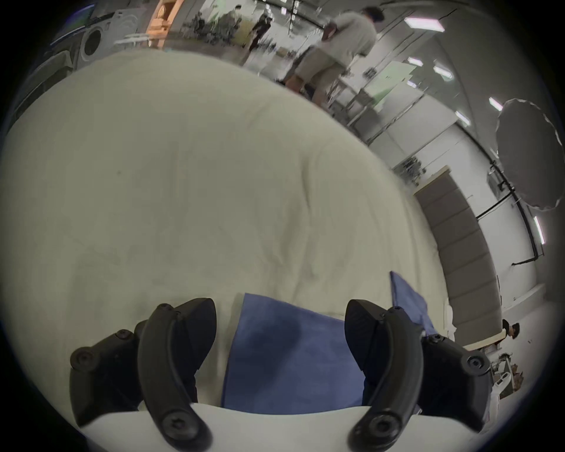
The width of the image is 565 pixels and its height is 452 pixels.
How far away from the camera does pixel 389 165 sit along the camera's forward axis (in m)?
2.322

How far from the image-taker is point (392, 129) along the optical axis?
7.692ft

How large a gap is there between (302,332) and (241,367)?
0.060 metres

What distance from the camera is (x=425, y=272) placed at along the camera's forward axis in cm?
41.6

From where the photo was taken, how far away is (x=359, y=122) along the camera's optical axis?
10.497 feet

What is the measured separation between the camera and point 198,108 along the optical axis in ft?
0.644

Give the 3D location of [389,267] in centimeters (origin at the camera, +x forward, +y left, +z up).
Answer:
(26.8, -20.1, -7.6)

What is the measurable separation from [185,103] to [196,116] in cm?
4.8

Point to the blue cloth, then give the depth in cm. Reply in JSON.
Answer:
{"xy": [284, 352], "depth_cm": 11.0}

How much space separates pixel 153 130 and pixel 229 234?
0.165 metres

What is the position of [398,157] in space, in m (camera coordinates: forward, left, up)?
(2.164, -1.911, 1.144)

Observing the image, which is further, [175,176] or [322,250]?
[322,250]

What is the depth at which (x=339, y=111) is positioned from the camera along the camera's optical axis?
3.456 m

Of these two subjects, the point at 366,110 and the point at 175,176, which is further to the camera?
the point at 366,110

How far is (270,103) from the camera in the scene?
1.108 feet

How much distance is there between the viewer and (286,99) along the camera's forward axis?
42.9 centimetres

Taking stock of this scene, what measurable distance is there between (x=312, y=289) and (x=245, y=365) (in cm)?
9.3

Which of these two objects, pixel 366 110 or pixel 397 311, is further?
pixel 366 110
